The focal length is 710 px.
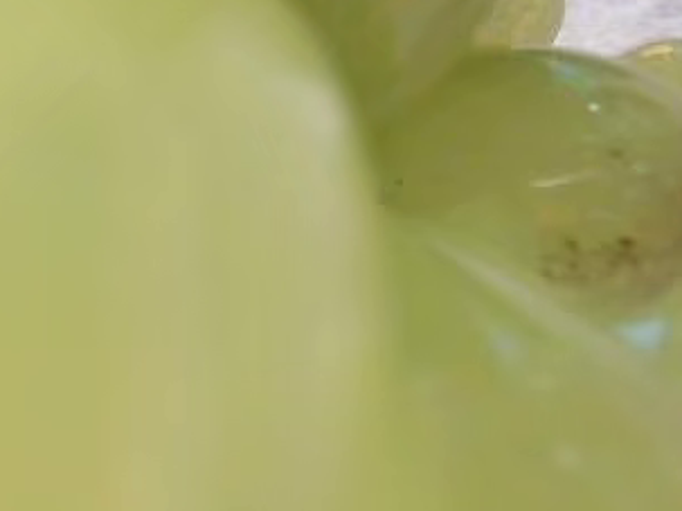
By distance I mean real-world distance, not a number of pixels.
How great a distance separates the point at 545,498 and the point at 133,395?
0.06 metres

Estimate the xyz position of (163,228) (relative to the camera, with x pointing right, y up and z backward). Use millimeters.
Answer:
(-28, 4, -111)

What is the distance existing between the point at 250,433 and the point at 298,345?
16mm

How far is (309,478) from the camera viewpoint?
11.7cm

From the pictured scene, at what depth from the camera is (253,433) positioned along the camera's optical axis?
0.12 meters

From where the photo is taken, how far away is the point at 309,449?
11.8 cm

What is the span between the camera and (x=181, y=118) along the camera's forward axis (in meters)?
0.11

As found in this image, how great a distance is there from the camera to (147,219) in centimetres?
10.9

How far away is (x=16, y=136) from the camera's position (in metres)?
0.10

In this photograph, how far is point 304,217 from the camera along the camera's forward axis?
0.12m

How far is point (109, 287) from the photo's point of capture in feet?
0.35

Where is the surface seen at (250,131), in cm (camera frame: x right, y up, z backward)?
(-1.5, 2.1, -11.9)

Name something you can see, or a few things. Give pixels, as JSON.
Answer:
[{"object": "grapes", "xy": [534, 172]}]

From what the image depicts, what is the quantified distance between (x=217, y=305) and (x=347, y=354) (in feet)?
0.08

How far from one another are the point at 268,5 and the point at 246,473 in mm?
75
